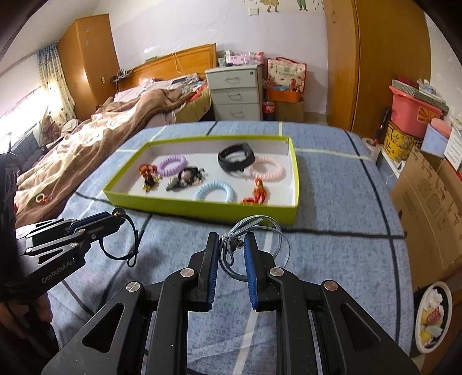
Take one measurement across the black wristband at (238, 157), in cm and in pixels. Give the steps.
Physical size ≈ 5.1 cm
Edge pixels: (220, 166), (252, 151)
Apparent size = √((252 − 220)² + (166 − 151)²) = 35 px
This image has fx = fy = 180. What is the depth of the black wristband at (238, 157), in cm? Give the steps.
Depth = focal length × physical size / apparent size = 180 × 5.1 / 35 = 26.2 cm
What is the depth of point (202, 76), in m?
1.432
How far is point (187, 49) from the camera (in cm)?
128.8
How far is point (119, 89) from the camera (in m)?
1.726
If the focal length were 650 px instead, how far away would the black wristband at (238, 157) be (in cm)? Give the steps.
Depth = focal length × physical size / apparent size = 650 × 5.1 / 35 = 94.7 cm
